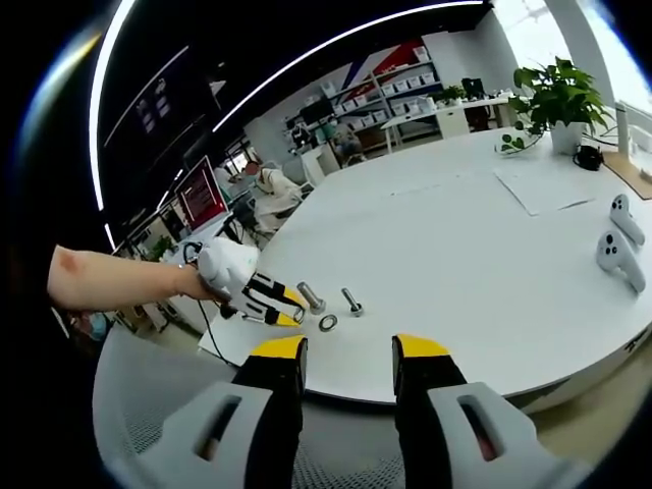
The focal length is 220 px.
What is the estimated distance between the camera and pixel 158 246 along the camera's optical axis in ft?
7.569

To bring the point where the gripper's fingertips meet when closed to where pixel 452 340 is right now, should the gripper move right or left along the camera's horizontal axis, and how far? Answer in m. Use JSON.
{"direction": "right", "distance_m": 0.133}

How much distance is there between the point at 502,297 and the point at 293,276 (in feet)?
1.516

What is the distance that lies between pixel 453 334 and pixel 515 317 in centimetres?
9.3

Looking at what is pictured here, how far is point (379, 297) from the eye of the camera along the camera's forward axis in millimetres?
357

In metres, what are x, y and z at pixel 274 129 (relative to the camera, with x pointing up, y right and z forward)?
(2.969, -1.771, 4.906)

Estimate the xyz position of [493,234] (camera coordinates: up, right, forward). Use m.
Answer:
(0.015, 0.288, 0.337)

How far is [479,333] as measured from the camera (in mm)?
220

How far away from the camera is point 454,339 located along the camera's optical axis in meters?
0.234

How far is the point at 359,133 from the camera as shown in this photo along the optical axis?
4804mm

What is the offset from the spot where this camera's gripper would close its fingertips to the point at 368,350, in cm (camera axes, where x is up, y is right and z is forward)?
(-10.1, 2.7, 15.5)

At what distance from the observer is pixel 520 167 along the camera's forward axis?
456mm

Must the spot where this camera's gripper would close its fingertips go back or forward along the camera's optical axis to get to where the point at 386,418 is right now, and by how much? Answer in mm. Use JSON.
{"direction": "forward", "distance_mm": 64}

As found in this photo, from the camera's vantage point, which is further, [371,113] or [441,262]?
[371,113]

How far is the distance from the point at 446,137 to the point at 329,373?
2956 millimetres

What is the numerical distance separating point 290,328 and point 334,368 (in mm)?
142

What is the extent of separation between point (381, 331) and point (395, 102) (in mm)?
5164

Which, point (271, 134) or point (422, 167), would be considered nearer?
point (422, 167)

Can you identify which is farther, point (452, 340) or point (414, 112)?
point (414, 112)

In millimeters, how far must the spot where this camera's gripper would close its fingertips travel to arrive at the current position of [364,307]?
236

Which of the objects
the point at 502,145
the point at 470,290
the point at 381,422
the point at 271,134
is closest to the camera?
the point at 381,422

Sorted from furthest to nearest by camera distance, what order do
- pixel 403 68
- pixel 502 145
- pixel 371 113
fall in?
pixel 371 113, pixel 403 68, pixel 502 145

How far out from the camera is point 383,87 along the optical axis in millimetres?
3914

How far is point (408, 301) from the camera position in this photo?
324mm

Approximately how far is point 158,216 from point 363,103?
5715 mm

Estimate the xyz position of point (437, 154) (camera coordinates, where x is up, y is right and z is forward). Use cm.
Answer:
(38.7, 41.7, 81.9)

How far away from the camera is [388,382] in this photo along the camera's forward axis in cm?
22.8
